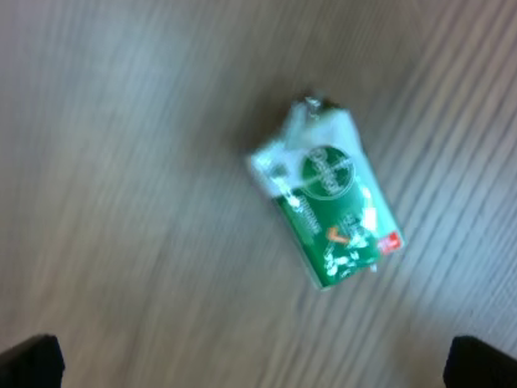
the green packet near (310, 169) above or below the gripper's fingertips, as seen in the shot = above
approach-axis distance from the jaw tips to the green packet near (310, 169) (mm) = 125
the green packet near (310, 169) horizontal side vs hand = right
